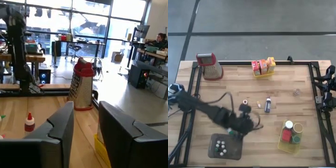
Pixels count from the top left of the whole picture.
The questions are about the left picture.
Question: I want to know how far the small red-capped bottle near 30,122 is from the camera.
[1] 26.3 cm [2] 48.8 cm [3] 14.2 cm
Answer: 2

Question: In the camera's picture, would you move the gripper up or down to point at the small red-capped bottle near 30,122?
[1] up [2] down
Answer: 2

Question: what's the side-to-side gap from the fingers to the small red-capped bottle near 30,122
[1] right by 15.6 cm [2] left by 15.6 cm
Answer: 2

